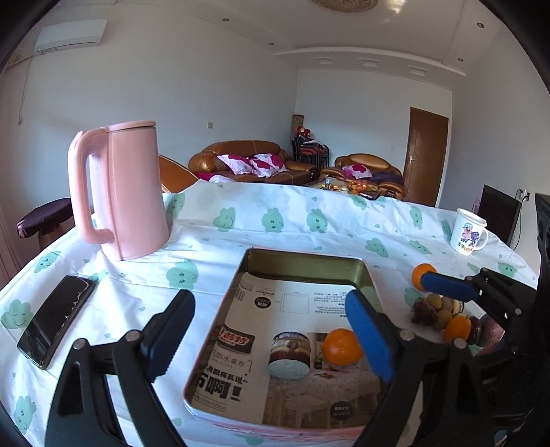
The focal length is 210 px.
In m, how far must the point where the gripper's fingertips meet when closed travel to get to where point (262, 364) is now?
0.085

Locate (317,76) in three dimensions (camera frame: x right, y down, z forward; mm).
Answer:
(1095, -3631, 3693)

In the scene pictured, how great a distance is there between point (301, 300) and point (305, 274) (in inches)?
1.56

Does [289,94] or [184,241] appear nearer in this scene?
[184,241]

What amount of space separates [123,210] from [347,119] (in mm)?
4670

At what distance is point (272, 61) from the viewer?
311.2 cm

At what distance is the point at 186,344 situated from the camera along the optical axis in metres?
0.171

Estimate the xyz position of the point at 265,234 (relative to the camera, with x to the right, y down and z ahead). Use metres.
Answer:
(-0.007, -0.002, 0.397)

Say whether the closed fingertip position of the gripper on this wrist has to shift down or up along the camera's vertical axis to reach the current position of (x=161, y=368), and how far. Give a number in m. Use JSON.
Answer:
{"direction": "down", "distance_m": 0.018}

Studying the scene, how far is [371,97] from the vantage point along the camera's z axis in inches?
130.29

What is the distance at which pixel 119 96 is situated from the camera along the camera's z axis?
1.404m

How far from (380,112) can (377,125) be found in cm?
30.8

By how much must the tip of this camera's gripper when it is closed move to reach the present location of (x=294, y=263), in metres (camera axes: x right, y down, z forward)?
(0.033, 0.001, 0.133)

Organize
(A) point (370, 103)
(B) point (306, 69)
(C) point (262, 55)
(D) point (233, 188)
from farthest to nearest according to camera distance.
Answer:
1. (B) point (306, 69)
2. (A) point (370, 103)
3. (C) point (262, 55)
4. (D) point (233, 188)

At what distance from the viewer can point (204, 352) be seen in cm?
12.7

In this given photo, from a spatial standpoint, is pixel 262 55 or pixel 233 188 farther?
pixel 262 55

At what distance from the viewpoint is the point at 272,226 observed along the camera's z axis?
41.9cm

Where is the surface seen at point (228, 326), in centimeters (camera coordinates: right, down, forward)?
(-4.0, 9.0, 19.2)

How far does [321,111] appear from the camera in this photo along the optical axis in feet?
13.129

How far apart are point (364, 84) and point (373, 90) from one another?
0.795 feet

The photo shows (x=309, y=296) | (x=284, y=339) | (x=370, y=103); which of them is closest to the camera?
(x=284, y=339)

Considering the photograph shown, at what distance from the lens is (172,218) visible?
40.5cm

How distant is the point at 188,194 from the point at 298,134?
13.985 feet

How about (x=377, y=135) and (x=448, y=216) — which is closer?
(x=448, y=216)

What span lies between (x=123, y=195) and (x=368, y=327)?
0.331 m

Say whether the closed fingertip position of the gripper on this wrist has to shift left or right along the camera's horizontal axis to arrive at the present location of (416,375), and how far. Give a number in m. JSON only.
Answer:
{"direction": "right", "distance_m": 0.050}

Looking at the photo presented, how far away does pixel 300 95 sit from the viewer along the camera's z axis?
4.094 m
